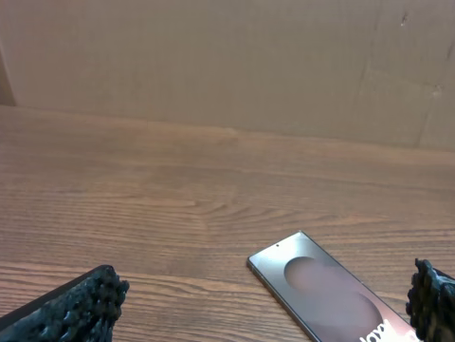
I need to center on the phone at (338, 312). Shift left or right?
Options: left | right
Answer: right
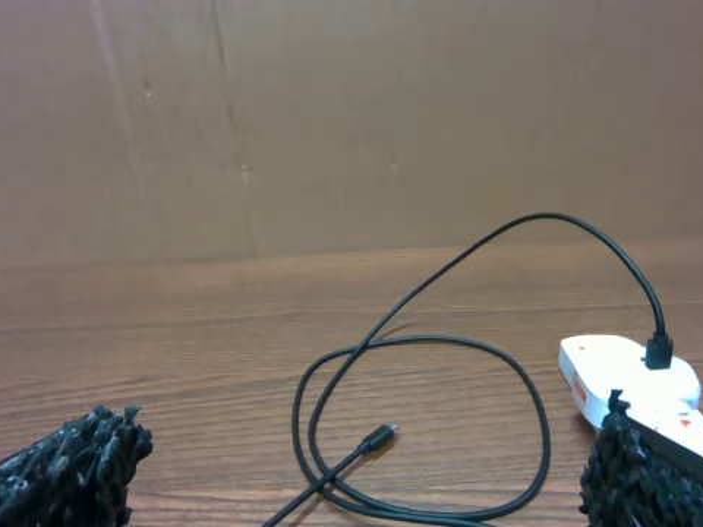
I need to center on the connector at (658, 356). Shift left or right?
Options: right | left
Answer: right
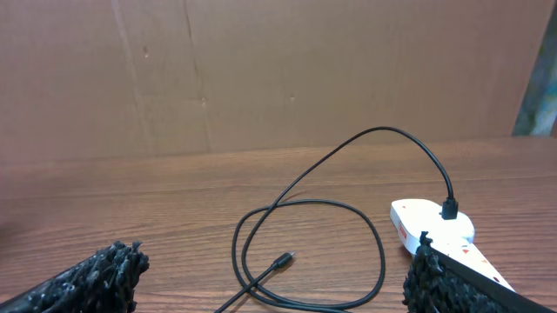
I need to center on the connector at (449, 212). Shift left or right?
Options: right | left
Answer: right
